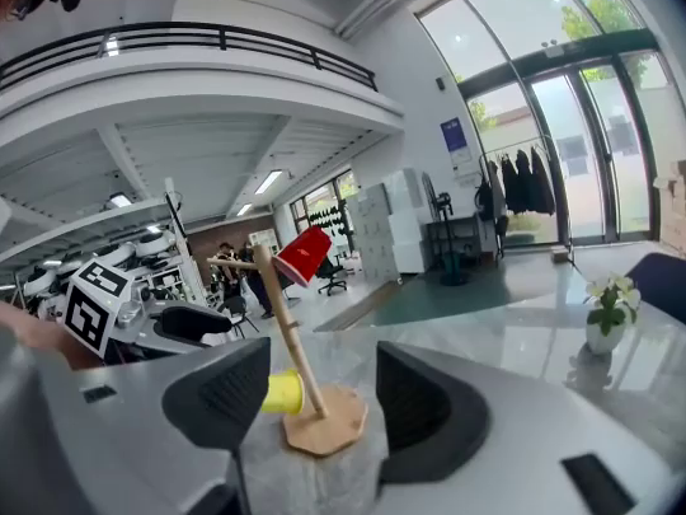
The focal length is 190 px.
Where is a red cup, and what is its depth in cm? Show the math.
Pixel: (301, 257)
Endpoints: (293, 242), (318, 267)
Size in the image = sqrt((318 - 293)^2 + (267 - 242)^2) = 35 px
Real size ≈ 5.1 cm
Depth = focal length * real size / size in the image = 190 * 5.1 / 35 = 27.7 cm
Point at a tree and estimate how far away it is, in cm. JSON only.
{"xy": [484, 122], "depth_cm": 207.0}
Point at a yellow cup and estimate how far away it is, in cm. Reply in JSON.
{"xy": [287, 393], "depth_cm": 23.8}
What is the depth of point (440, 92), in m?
2.19
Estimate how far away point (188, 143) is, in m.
1.99
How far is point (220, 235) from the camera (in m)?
4.77
